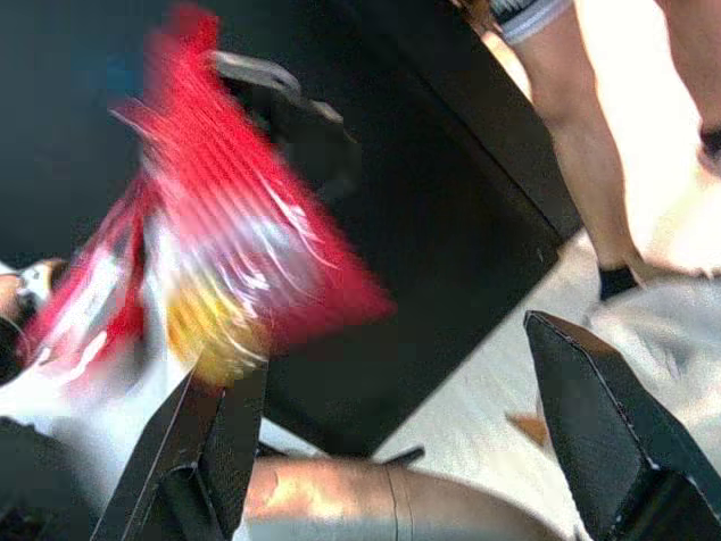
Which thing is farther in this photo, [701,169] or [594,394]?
[701,169]

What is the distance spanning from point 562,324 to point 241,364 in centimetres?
7.0

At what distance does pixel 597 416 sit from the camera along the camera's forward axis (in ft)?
0.273

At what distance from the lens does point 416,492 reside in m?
0.386

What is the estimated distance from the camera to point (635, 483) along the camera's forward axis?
0.072 meters

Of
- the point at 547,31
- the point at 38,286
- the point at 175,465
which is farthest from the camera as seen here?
the point at 547,31

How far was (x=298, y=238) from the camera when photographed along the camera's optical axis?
0.075m

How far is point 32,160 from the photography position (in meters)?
0.812

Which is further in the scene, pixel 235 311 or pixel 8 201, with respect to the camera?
pixel 8 201

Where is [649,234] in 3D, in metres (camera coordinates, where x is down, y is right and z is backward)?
(-0.070, 0.562, -0.891)

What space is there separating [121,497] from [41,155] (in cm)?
94.2

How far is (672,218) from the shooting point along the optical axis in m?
0.885

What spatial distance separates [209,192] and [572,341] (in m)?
0.077

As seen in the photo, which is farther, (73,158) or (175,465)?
(73,158)

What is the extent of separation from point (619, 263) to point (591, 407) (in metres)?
0.844

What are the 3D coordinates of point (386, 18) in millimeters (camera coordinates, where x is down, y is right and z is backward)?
(-479, 49, -869)

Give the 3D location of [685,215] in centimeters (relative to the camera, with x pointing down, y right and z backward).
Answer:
(-10.7, 63.1, -89.1)

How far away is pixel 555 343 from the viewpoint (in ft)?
0.335

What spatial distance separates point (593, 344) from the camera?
92mm

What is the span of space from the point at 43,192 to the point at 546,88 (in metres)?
0.886

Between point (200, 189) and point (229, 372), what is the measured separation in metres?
0.033

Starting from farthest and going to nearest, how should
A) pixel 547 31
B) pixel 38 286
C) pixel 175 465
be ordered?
1. pixel 547 31
2. pixel 38 286
3. pixel 175 465

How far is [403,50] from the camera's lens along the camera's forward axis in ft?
2.922
